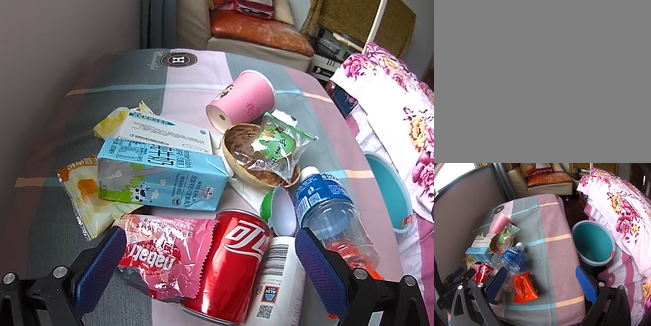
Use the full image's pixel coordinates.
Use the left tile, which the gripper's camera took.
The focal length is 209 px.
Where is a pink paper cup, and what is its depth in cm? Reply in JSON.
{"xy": [245, 101], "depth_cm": 24.3}
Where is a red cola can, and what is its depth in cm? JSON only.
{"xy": [231, 270], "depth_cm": 13.5}
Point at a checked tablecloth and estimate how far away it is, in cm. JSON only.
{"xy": [181, 84], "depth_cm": 31.5}
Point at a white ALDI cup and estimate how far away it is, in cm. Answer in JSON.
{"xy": [275, 294], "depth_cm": 13.7}
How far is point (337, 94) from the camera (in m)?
0.759
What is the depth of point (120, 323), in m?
0.135
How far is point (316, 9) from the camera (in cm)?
108.7
